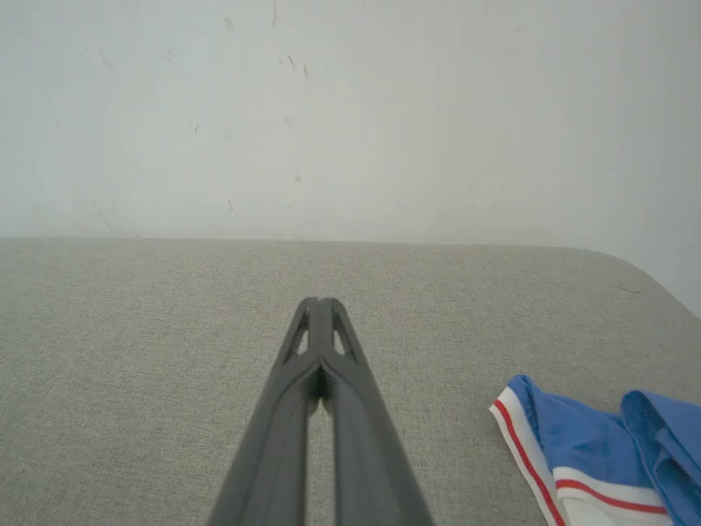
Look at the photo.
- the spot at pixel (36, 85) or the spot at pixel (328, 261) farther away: spot at pixel (36, 85)
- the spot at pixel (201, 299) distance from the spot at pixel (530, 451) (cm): 29
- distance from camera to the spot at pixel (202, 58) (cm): 51
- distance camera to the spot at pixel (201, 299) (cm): 34
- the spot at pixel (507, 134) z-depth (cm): 53
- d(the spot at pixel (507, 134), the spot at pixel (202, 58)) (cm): 46
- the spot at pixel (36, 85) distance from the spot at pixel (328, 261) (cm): 58
